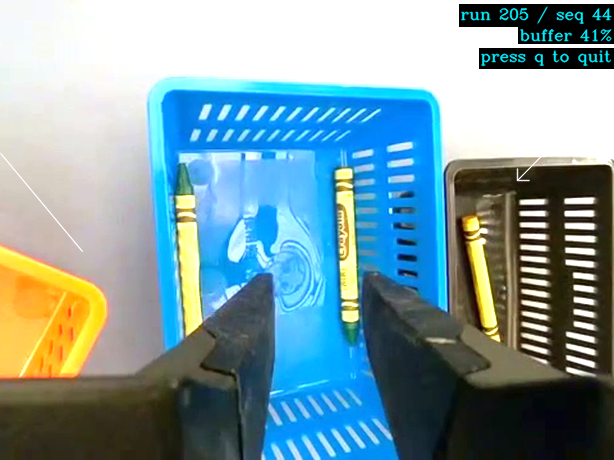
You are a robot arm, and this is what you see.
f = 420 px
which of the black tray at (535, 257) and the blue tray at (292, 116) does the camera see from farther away The black tray
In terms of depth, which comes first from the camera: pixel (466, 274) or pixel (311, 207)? Pixel (311, 207)
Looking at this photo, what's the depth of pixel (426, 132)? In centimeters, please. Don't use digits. Seventeen centimetres
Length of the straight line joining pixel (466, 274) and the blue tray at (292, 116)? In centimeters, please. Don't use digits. Fifteen centimetres
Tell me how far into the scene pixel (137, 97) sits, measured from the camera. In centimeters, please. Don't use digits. Eighteen centimetres
